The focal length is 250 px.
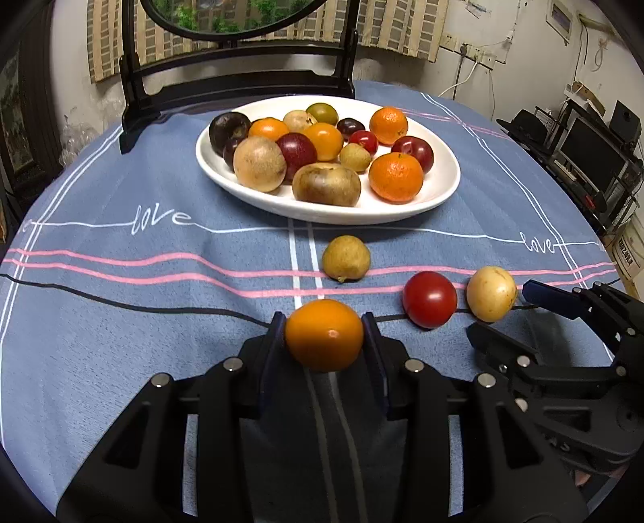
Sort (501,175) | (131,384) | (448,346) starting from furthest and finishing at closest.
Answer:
(501,175) → (448,346) → (131,384)

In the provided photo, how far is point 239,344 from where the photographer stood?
115 mm

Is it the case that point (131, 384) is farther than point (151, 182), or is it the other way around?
point (151, 182)

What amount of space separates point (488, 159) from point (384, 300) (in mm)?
305

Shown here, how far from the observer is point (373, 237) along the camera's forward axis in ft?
0.577

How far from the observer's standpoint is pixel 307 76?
309mm

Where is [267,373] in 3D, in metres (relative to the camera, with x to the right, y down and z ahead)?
(-0.019, 0.041, 0.077)

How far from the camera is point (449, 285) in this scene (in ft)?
0.411

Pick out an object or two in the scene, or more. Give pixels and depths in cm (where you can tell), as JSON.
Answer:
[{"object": "round table", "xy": [120, 193], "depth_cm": 18.3}, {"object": "dark wooden chair", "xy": [237, 76], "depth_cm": 28.6}, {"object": "cluttered computer desk", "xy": [584, 160]}]

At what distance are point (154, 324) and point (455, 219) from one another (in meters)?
0.246

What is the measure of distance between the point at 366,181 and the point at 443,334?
14.2cm

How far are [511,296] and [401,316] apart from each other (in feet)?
0.247

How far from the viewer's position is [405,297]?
13.1 cm

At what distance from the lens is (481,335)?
0.387 feet

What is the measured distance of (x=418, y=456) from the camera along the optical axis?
0.131 feet

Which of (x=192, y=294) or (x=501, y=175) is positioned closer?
(x=192, y=294)

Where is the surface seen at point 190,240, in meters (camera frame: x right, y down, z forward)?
(-0.086, -0.010, 0.145)

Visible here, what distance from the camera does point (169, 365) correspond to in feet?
0.342
